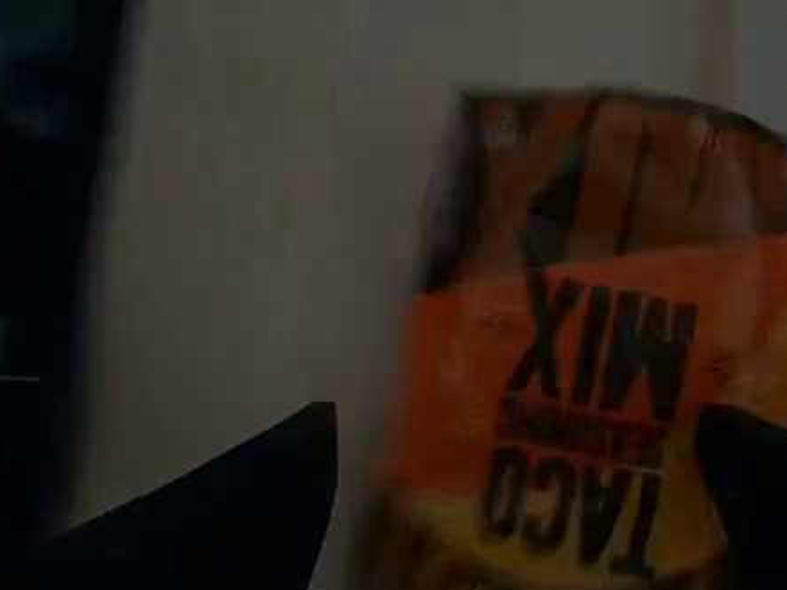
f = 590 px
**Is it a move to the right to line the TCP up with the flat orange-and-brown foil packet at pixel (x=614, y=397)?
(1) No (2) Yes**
2

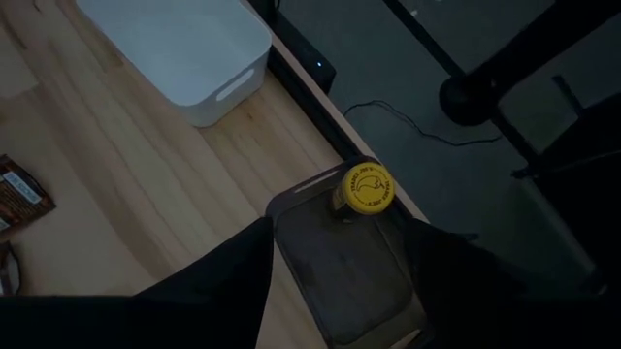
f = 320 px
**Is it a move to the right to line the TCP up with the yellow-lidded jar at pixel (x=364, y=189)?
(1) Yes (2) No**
1

